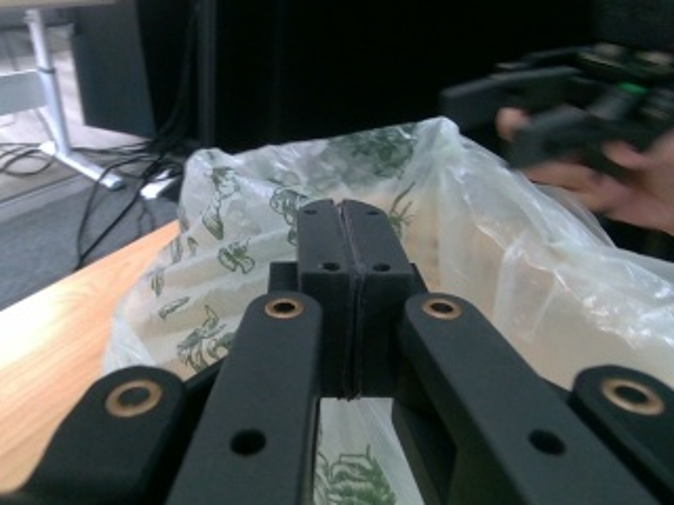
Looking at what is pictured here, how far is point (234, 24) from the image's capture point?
152.2 cm

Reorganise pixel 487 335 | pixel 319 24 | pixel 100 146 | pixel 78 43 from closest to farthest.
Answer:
pixel 487 335, pixel 319 24, pixel 78 43, pixel 100 146

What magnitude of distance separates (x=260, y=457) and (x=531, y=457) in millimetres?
29

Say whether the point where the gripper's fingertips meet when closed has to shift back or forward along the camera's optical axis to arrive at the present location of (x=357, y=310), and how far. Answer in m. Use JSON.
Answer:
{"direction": "back", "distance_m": 0.018}

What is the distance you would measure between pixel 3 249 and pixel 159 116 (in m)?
0.80

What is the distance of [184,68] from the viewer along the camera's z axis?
5.887 feet

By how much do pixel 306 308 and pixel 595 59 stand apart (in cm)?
27.0

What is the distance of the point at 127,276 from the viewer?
575mm

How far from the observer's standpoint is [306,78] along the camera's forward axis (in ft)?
5.19

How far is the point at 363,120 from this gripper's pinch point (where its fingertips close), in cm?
147.5

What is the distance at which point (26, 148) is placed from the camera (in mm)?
1992

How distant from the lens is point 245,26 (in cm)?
154.7

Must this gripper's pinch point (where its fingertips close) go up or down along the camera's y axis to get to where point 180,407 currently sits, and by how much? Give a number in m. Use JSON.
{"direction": "down", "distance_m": 0.025}

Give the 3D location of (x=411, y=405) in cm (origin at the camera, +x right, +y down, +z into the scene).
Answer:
(1.3, 2.6, 7.9)

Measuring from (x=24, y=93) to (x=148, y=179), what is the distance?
563mm

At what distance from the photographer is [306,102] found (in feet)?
5.32

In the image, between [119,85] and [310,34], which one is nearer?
[310,34]

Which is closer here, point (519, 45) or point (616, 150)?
point (616, 150)

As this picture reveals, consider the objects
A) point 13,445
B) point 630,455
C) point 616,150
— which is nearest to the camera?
point 630,455

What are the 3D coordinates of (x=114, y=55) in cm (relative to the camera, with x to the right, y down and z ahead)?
(-88.8, -78.8, 176.6)

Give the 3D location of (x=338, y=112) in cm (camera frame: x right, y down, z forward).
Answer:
(0.1, -47.9, 156.6)

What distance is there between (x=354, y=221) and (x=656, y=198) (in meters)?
0.27

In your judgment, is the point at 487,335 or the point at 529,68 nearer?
the point at 487,335

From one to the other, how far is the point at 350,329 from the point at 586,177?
0.822 ft

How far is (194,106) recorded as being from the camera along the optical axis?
6.097ft

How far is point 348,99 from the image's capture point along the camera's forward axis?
1518 millimetres

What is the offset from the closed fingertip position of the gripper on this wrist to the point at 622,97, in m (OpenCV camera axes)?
(0.145, -0.073, 0.129)
